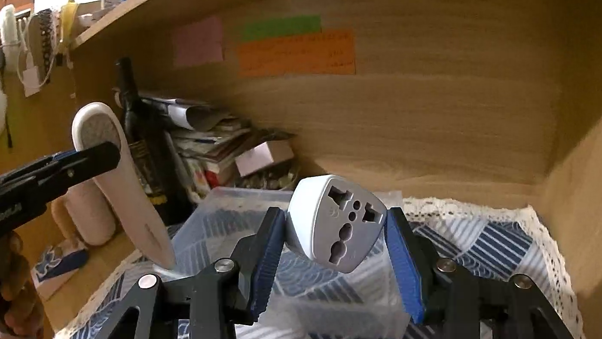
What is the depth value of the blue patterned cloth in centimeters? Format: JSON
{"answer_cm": 29.8}
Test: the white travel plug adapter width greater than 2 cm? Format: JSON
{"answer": true}
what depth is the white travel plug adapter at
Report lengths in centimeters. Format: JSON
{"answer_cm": 10.4}
